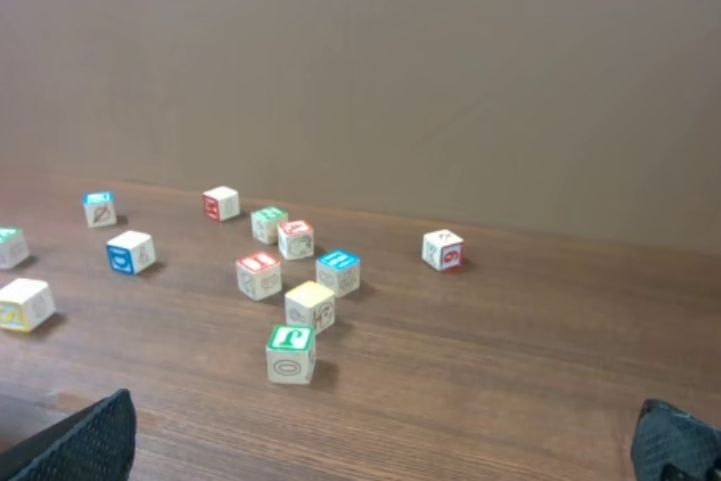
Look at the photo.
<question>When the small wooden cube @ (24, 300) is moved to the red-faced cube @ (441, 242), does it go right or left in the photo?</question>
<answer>right</answer>
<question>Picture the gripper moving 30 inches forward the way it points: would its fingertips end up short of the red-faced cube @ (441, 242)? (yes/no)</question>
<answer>no</answer>
